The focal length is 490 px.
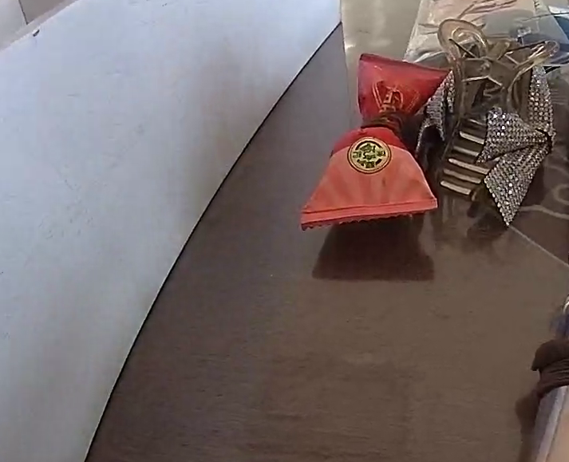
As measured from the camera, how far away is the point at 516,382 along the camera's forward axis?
117mm

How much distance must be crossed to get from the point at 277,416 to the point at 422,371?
0.042 meters

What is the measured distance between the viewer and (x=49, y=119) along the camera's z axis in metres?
0.114

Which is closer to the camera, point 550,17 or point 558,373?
point 558,373

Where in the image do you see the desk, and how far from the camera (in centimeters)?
(339, 403), 12.5 centimeters

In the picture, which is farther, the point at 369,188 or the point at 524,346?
the point at 369,188

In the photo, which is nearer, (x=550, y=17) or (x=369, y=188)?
(x=369, y=188)

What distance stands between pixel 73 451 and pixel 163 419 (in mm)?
29

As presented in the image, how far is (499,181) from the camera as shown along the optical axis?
6.18 inches

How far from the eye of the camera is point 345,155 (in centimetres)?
16.6

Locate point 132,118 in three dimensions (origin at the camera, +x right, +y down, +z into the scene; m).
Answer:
(-0.048, -0.037, 0.148)

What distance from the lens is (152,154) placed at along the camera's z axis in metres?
0.161

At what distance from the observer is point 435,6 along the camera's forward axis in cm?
32.3

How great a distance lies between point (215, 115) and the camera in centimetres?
20.0

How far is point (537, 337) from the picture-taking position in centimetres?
12.6

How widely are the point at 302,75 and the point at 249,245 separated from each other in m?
0.147

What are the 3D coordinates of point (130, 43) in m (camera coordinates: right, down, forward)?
(-0.049, -0.059, 0.140)

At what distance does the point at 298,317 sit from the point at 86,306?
6.5cm
